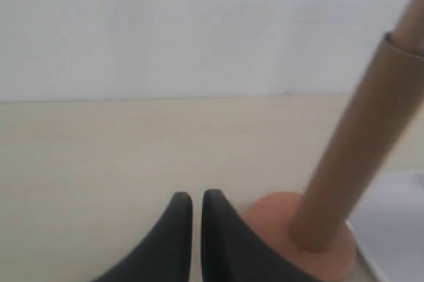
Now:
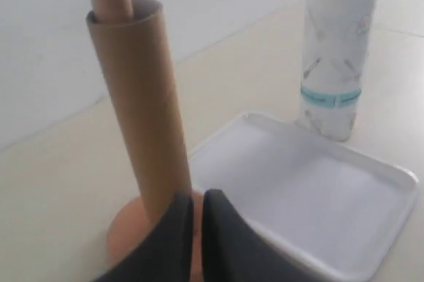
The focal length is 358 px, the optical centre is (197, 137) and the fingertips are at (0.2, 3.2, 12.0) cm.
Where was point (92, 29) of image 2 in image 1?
[381, 46]
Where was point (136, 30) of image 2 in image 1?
[420, 64]
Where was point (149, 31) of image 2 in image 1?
out of view
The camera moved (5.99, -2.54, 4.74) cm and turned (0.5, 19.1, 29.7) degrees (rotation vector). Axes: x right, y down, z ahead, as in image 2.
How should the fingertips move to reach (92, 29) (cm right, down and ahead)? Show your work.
In image 1: (381, 46)
Lens distortion: small
With the camera's turn undone = (381, 46) rotated by (-0.5, -19.1, -29.7) degrees = (192, 13)
Shift in x = 192 − 92 = 100 px
Pixels from centre = 192 − 197 = -5 px
Depth = (focal length × move right − pixels from centre × move ahead) / shift = (358 × 5.99 − (-5) × 4.74) / 100 = (2144.42 − (-23.7)) / 100 = 2168.12 / 100 = 21.7 cm
Right of the camera = (x − centre x) × depth / focal length = (92 − 197) × 21.7 / 358 = -6.4 cm
Down from the camera = (y − centre y) × depth / focal length = (29 − 137) × 21.7 / 358 = -6.5 cm
Offset = (right, down, depth) − fingertips = (-6.4, -6.5, 21.7) − (0.2, 3.2, 12.0) = (-6.6, -9.7, 9.7) cm
If I closed now, would that point be between the fingertips? no
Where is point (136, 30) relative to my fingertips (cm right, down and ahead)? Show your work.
In image 1: (420, 64)
Lens distortion: small
With the camera's turn undone = (420, 64) rotated by (-0.5, -19.1, -29.7) degrees = (228, 14)
Shift in x = 228 − 136 = 92 px
Pixels from centre = 228 − 197 = 31 px
Depth = (focal length × move right − pixels from centre × move ahead) / shift = (358 × 5.99 − 31 × 4.74) / 92 = (2144.42 − 146.94) / 92 = 1997.48 / 92 = 21.7 cm
Right of the camera = (x − centre x) × depth / focal length = (136 − 197) × 21.7 / 358 = -3.7 cm
Down from the camera = (y − centre y) × depth / focal length = (30 − 137) × 21.7 / 358 = -6.5 cm
Offset = (right, down, depth) − fingertips = (-3.7, -6.5, 21.7) − (0.2, 3.2, 12.0) = (-3.9, -9.7, 9.7) cm
If I closed now, would that point be between the fingertips? no
